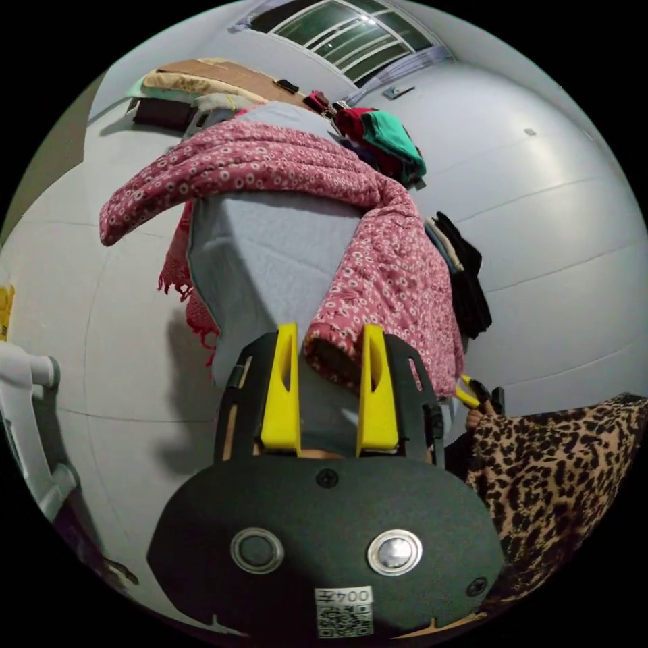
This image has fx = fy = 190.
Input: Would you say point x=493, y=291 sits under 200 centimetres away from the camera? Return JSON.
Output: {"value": true}
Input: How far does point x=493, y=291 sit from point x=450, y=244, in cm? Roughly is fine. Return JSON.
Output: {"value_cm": 56}
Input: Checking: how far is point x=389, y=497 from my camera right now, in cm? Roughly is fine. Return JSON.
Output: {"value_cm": 4}
